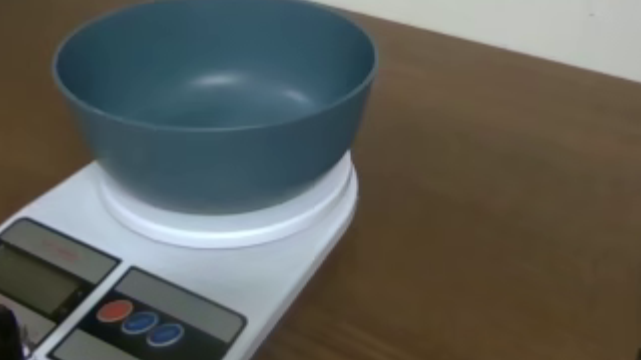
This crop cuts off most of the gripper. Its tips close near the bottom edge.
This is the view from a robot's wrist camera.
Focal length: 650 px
Q1. Is the bowl at (215, 81) right of the gripper or left of it?
A1. left

Q2. Euclidean distance, fingertips → the scale at (149, 291)?
A2. 0.233 metres

Q3. If I'm looking through this camera, how far away is the bowl at (215, 81)?
A3. 0.424 metres

